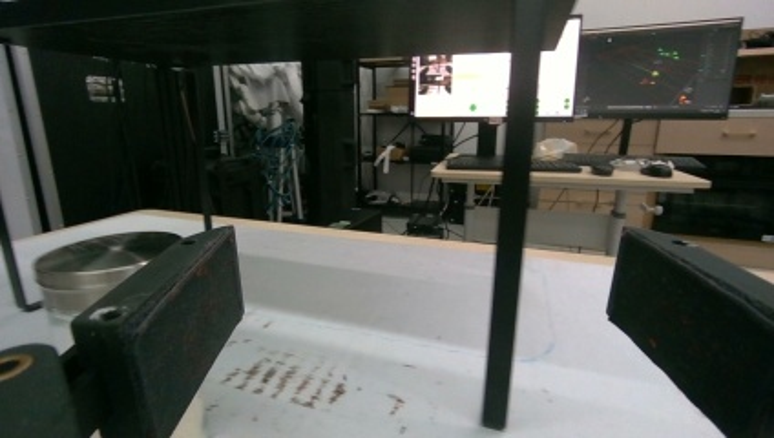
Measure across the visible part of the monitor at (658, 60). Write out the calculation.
True span ≈ 30.2 cm
Edge pixels: (658, 26), (658, 117)
Span in pixels = 117 - 26 = 91 px
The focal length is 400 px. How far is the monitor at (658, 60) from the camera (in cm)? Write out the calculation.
Distance from the camera = focal length * true span / span in pixels = 400 * 30.2 / 91 = 132.7 cm
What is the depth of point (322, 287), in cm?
35.7
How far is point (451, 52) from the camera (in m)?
0.339
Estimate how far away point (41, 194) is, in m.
1.579
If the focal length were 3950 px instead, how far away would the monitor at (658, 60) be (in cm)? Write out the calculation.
Distance from the camera = focal length * true span / span in pixels = 3950 * 30.2 / 91 = 1310.9 cm
